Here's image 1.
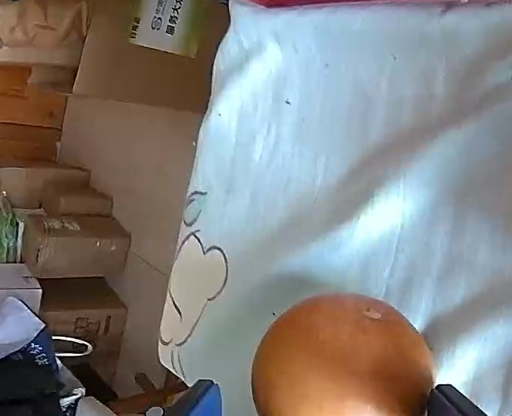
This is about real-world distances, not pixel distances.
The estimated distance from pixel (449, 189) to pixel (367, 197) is 0.031 m.
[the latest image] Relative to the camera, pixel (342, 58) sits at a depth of 0.198 m.
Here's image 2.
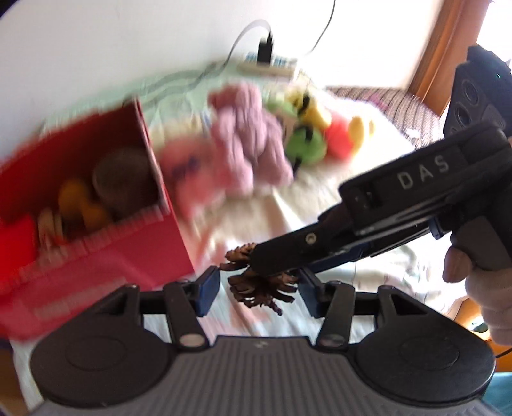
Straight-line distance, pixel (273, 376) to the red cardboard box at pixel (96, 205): 0.313 m.
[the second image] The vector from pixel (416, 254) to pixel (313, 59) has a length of 0.715 m.
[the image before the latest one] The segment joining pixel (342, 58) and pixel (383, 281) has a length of 0.082 m.
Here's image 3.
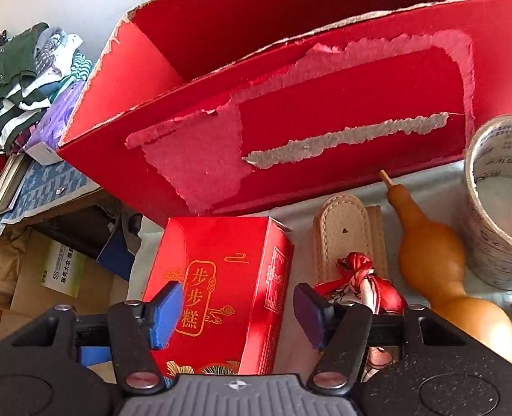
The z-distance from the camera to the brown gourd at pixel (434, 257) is 0.132 m.
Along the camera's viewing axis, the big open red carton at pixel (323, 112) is 0.140 m out.
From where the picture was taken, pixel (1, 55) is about 0.431 m away.
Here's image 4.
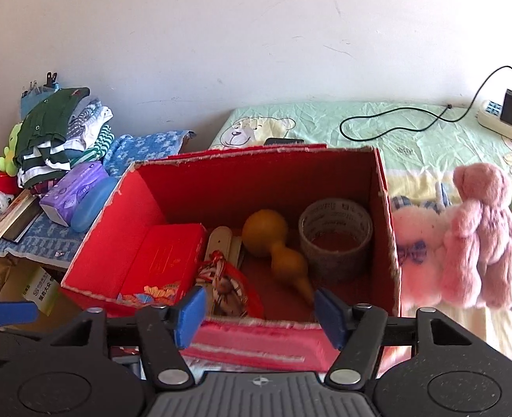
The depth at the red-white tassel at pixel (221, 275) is 0.285 m.
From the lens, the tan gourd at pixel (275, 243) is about 0.303 m away.
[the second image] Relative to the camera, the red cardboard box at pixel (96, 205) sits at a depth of 0.258 m.
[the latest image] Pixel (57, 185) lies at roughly 0.496 m from the camera.
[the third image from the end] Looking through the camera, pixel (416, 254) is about 0.328 m away.
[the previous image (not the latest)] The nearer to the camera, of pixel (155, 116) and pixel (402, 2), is pixel (155, 116).
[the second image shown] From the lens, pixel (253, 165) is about 0.317 m away.
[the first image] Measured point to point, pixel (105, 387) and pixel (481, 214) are 1.548 m apart.
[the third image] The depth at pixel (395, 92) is 0.126 m.
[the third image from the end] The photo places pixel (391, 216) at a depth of 0.093 m.
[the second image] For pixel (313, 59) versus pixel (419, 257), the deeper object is pixel (313, 59).
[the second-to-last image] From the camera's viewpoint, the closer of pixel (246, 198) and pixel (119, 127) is pixel (119, 127).
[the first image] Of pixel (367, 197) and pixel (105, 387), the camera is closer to pixel (367, 197).
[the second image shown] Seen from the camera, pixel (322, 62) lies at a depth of 0.719 m.
